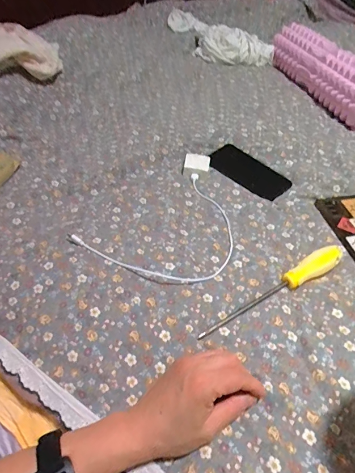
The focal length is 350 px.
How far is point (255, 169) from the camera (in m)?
0.653
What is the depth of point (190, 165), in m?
0.522
